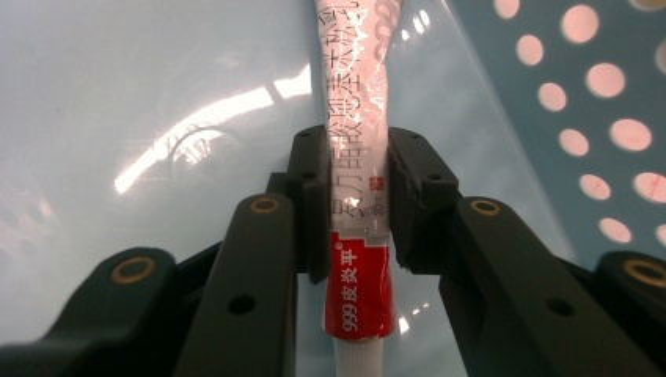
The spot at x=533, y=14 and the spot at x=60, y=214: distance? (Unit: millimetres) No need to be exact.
146 mm

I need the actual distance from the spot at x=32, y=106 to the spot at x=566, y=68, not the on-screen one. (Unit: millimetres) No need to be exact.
151 mm

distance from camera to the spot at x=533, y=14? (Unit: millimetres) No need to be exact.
89 mm

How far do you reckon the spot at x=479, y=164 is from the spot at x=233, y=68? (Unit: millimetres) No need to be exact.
87 mm

